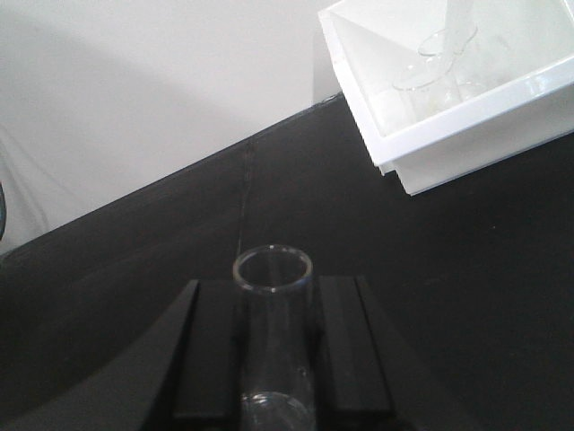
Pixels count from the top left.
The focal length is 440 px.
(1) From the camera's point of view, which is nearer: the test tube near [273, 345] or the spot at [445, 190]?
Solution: test tube near [273, 345]
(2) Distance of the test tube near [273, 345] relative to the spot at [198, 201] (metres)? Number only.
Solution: 0.468
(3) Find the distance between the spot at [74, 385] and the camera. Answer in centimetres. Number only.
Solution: 38.7
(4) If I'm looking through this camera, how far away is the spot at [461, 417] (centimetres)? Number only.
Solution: 6.8
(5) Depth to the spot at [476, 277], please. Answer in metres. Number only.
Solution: 0.269
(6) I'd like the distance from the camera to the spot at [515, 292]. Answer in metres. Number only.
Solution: 0.249
